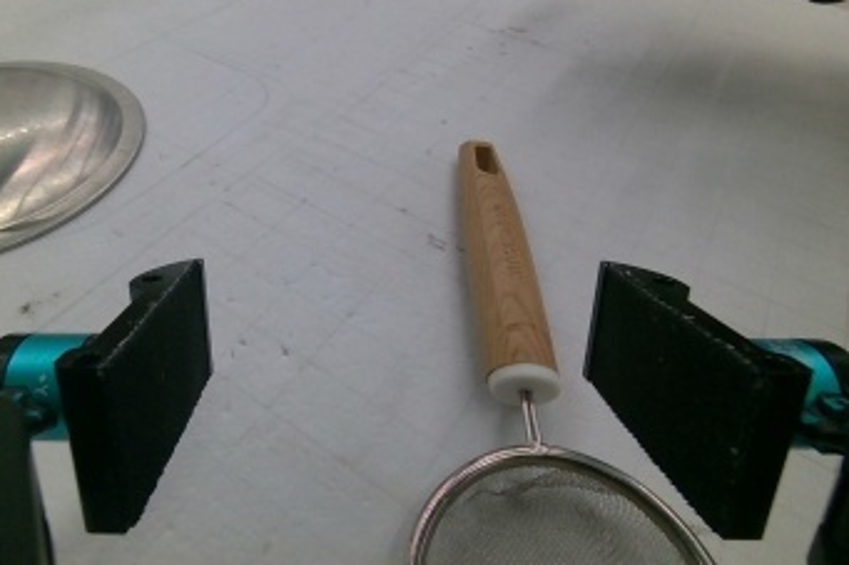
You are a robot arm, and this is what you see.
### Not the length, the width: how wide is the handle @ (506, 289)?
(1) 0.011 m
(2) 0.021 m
2

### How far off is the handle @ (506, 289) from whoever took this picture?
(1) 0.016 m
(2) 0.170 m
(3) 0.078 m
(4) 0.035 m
2

